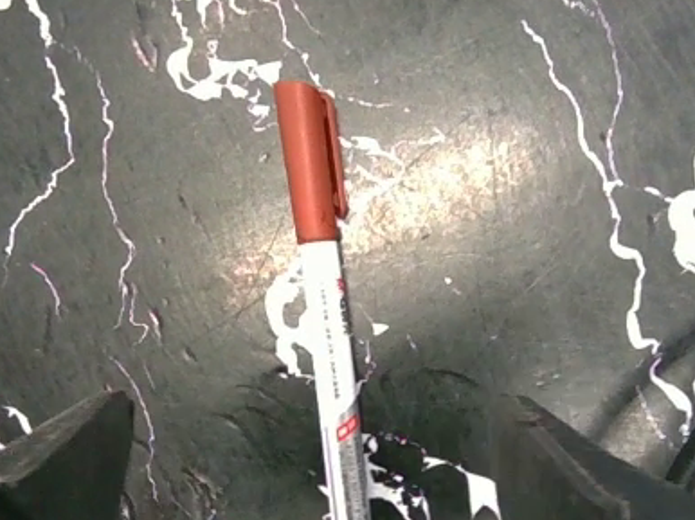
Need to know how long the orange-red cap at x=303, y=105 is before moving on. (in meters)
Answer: 0.042 m
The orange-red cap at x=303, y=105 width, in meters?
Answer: 0.015 m
